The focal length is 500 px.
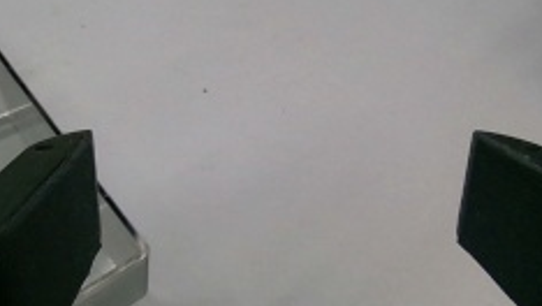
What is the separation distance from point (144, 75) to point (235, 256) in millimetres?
107

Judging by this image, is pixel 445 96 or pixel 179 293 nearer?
pixel 179 293

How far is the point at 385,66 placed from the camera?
289 millimetres

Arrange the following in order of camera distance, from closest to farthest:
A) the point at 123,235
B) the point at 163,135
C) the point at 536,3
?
the point at 123,235 < the point at 163,135 < the point at 536,3

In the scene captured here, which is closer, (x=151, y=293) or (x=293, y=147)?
(x=151, y=293)

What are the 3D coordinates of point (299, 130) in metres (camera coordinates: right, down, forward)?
(0.014, -0.011, 0.248)

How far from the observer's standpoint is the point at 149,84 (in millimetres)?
249

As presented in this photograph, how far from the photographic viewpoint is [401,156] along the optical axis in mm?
249

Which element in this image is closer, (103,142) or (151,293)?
(151,293)

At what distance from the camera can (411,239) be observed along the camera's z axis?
22.1cm

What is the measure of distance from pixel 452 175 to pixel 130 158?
15.3cm

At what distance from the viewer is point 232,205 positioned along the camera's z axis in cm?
21.6

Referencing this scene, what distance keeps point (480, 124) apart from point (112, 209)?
0.663ft

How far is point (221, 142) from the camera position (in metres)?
0.235

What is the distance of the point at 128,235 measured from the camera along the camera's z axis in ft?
0.499

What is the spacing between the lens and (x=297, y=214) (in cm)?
21.9

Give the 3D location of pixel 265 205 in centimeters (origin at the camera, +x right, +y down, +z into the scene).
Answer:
(-0.3, 2.3, 21.9)

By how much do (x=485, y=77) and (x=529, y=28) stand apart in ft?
0.231

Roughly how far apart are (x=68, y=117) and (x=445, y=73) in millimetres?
207

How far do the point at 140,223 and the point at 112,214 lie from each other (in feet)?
0.150

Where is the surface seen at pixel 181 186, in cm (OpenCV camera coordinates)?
(-3.9, 1.5, 21.7)

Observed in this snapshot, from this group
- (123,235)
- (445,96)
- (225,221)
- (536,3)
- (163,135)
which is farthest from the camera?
(536,3)

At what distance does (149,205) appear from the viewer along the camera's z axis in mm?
209
